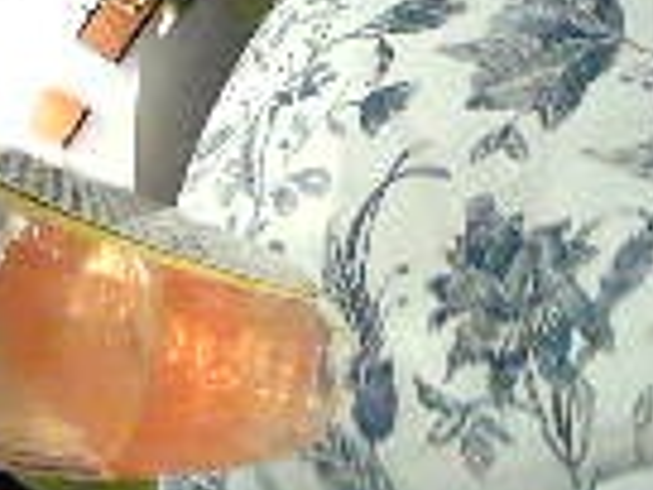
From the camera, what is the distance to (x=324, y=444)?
16.2 centimetres

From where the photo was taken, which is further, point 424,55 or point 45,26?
point 45,26

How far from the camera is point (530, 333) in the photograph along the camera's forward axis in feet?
0.41

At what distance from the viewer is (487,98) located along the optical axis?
0.532ft

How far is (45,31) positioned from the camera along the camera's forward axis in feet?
11.00

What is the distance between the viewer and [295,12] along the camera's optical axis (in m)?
0.29

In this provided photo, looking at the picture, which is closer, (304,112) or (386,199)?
(386,199)

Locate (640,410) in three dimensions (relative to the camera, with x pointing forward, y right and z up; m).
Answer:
(0.091, 0.106, -0.060)

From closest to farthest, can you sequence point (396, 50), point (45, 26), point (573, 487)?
1. point (573, 487)
2. point (396, 50)
3. point (45, 26)

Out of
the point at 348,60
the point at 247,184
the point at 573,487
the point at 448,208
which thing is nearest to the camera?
the point at 573,487

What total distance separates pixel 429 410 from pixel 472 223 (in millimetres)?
82

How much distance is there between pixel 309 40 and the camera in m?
0.27

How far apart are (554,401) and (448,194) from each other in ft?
0.32

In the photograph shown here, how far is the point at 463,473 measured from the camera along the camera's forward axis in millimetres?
122

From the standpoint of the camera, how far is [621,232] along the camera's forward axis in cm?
11.3

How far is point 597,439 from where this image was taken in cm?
9.8

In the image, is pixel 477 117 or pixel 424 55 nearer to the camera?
pixel 477 117

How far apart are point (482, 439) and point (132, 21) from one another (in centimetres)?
532.1

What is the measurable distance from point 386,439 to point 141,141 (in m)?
3.06

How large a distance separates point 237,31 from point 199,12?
4.105 feet

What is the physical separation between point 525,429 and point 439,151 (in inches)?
5.11

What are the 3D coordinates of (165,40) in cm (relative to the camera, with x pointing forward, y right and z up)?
(332.8, -175.5, 214.7)

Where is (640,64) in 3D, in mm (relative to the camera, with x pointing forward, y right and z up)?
(117, 145, 80)
